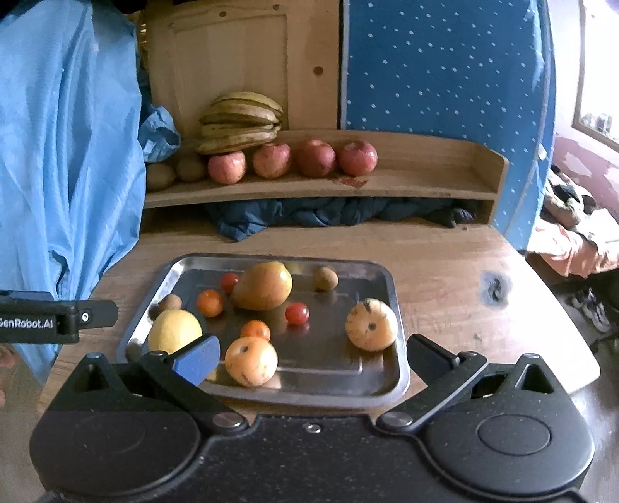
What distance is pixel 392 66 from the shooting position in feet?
1.33

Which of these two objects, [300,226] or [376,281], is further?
[300,226]

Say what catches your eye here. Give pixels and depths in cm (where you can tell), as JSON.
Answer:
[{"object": "dark blue cloth", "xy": [329, 215], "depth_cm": 47.6}, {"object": "wooden shelf", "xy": [406, 185], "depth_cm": 45.5}, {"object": "light blue cloth", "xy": [65, 154]}, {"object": "mango", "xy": [263, 285], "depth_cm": 30.9}, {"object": "steel tray", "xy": [389, 288], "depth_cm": 34.6}, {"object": "yellow lemon", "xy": [175, 333], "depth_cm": 24.4}]

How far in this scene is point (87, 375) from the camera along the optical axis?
0.06 meters

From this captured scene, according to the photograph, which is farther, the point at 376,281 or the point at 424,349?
the point at 376,281

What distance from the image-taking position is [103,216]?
34.4cm

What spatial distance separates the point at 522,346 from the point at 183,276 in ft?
1.49

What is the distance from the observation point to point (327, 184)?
1.490ft

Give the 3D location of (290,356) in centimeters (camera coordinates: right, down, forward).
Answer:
(-2.3, 9.2, 28.7)

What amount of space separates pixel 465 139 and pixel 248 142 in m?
0.42

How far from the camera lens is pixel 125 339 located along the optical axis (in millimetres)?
272

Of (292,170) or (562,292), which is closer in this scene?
(292,170)

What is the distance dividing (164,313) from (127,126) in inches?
13.32

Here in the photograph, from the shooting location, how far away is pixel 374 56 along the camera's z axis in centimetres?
39.8

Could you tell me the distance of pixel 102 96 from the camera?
29.5cm

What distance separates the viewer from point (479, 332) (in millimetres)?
301

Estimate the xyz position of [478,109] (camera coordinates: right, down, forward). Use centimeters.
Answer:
(32.4, -30.7, 44.0)

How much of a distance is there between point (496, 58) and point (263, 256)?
0.56 meters
